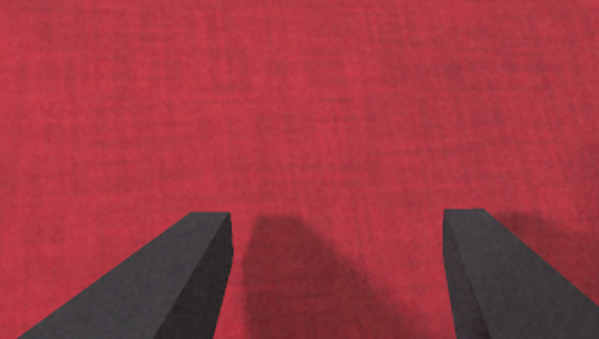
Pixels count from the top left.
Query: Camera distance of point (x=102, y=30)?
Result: about 184 mm
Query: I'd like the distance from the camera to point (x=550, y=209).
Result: about 186 mm
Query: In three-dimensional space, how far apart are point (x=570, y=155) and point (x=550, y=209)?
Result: about 16 mm
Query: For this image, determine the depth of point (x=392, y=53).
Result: about 196 mm
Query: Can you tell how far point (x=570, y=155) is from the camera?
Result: about 193 mm
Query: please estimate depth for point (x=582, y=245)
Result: about 183 mm
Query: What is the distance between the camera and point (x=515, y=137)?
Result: about 192 mm
